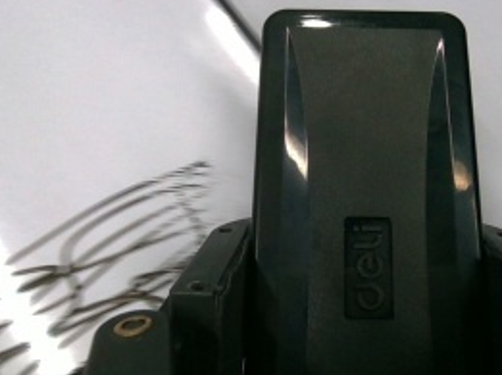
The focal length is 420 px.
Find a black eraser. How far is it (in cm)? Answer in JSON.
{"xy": [362, 227], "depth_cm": 7.8}
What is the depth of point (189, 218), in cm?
11.5
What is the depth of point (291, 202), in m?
0.080
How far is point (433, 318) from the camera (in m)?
0.074
